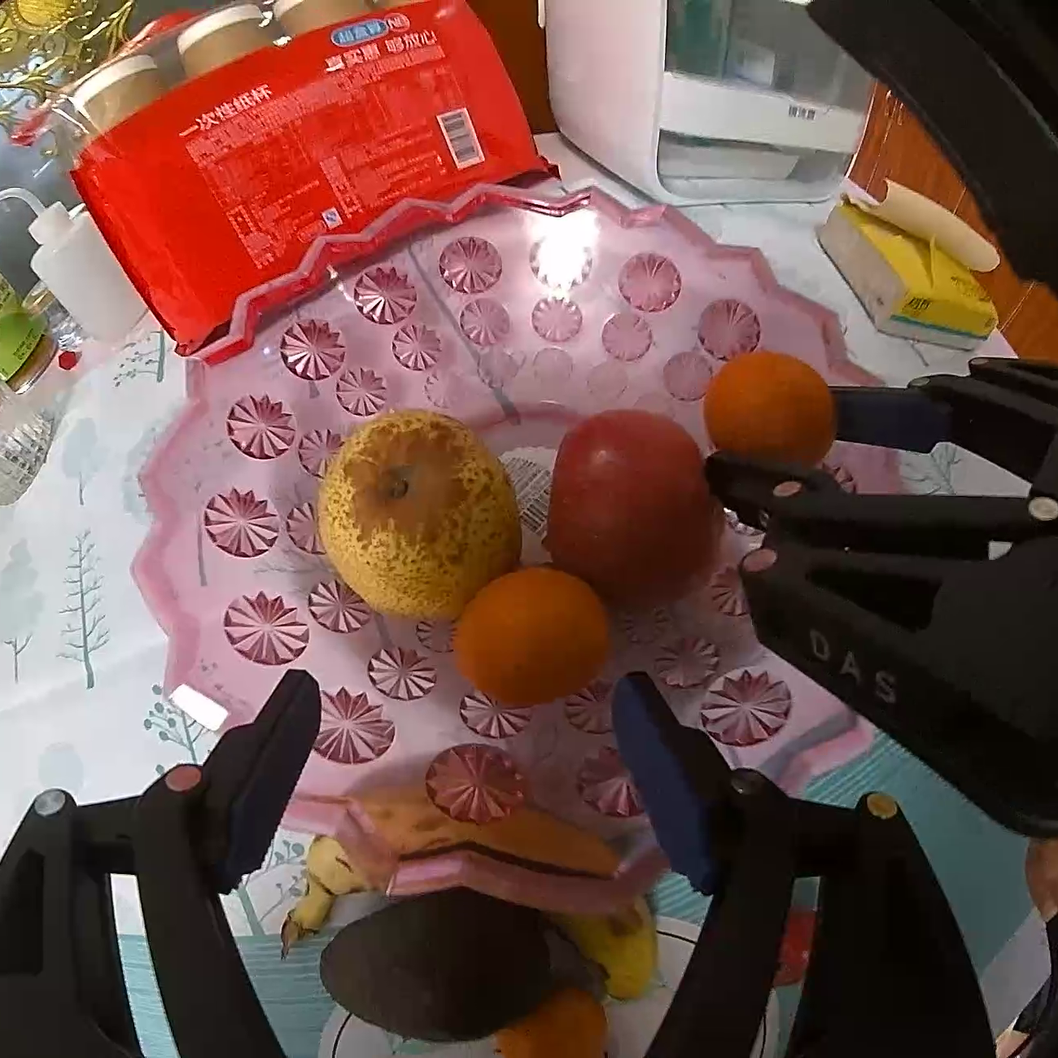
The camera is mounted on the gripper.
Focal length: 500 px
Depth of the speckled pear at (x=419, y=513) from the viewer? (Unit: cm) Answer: 14.5cm
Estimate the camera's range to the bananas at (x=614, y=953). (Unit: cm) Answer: 12.0cm
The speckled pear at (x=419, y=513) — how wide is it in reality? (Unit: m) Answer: 0.062m
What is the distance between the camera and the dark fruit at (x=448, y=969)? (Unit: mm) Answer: 106mm
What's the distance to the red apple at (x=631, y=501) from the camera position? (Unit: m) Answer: 0.140m
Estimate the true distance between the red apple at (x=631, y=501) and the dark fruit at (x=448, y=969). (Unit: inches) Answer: 5.8in
